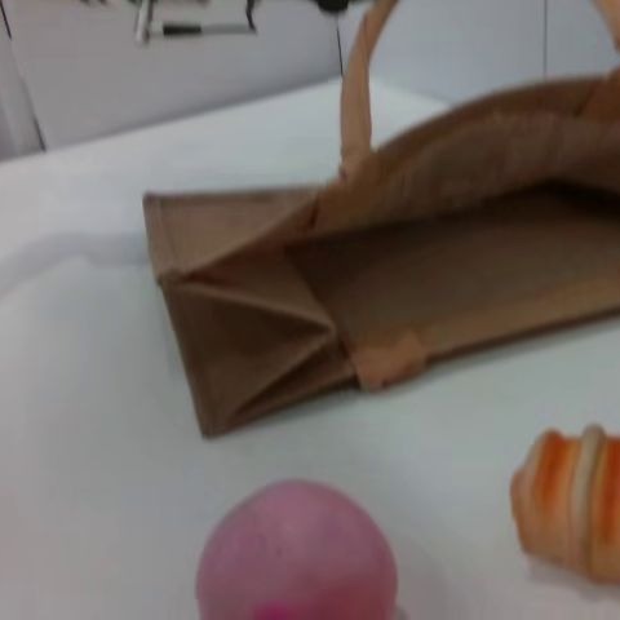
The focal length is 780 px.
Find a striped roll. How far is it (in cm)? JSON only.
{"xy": [612, 508], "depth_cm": 28.8}
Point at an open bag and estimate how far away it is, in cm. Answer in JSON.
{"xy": [416, 286], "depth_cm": 49.7}
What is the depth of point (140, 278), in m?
0.57
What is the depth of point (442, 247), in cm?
53.7
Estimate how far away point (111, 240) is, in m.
0.64
